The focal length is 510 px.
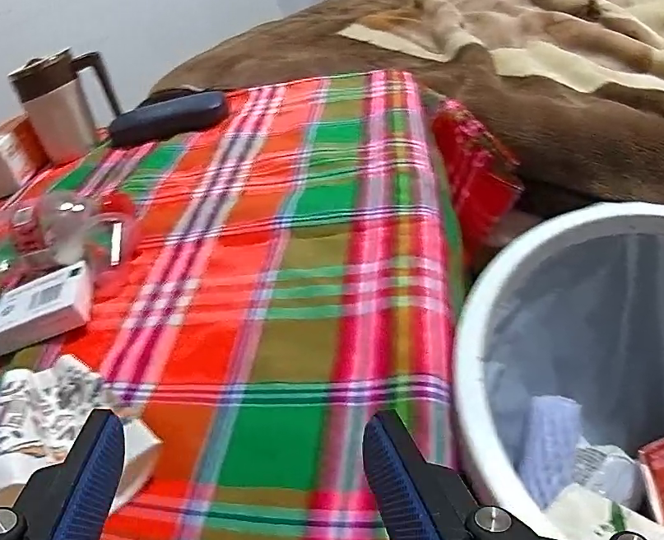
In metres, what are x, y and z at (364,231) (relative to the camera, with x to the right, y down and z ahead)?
(0.020, -0.024, 0.317)

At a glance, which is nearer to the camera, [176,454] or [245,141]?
[176,454]

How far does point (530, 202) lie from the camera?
500 millimetres

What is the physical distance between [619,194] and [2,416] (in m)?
0.537

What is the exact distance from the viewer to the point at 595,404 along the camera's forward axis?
30.8 cm

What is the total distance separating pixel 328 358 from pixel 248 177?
21.2cm

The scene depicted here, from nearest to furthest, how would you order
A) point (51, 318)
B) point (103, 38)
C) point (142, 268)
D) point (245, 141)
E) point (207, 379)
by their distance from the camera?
point (207, 379) < point (51, 318) < point (142, 268) < point (245, 141) < point (103, 38)

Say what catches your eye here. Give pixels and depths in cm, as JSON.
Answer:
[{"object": "white trash bin", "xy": [485, 327], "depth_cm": 23.2}]

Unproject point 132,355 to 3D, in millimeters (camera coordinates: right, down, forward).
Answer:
(-113, 49, 271)

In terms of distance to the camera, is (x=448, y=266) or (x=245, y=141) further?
(x=245, y=141)

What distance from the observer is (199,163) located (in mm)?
451

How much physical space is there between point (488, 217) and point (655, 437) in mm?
280

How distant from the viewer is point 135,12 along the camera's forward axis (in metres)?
1.256

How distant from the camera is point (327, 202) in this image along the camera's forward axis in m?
0.351

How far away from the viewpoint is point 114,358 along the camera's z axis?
0.271m

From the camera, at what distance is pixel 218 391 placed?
0.240m

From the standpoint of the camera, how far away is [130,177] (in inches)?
17.94

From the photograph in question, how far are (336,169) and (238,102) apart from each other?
0.238 metres
